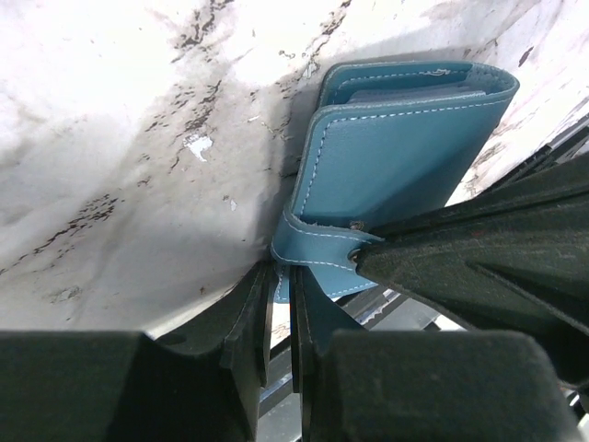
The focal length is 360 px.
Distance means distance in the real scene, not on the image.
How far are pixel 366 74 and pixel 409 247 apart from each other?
5.5 centimetres

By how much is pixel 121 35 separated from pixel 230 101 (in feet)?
0.09

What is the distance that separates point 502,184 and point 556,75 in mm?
125

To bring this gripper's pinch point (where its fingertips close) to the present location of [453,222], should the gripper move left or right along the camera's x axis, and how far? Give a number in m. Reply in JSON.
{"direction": "right", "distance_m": 0.057}

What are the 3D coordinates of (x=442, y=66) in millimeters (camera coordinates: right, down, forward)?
(47, -52, 117)

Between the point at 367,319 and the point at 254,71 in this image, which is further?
the point at 367,319

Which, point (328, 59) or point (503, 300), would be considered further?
point (503, 300)

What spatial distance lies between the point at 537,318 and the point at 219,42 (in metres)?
0.13

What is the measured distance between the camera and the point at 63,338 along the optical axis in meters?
0.03

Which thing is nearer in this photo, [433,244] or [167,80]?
[167,80]

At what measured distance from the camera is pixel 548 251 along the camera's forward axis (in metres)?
0.10

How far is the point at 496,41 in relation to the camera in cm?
14.7

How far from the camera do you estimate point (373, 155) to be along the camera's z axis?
107mm

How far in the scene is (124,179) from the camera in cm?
8.2

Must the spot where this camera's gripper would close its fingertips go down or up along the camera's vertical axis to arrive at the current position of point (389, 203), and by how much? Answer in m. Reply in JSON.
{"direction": "up", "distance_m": 0.027}

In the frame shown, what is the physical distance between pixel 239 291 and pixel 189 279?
2.7 cm

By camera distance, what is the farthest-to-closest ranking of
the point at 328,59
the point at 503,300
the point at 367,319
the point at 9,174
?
the point at 367,319 → the point at 503,300 → the point at 328,59 → the point at 9,174

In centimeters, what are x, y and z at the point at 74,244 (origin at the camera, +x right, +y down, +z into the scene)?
(-5.3, 0.4, 8.5)

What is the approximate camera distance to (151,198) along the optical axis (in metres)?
0.09

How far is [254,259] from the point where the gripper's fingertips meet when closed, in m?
0.01

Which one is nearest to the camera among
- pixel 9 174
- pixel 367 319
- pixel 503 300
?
pixel 9 174

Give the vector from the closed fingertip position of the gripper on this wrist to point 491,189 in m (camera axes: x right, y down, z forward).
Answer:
(0.179, -0.051, 0.169)

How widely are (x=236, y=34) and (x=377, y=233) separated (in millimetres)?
81

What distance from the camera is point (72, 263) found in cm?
8.8

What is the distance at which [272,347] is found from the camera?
0.763ft

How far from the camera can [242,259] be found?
0.14 meters

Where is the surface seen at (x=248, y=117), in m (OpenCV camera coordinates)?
(-0.012, -0.028, 0.092)
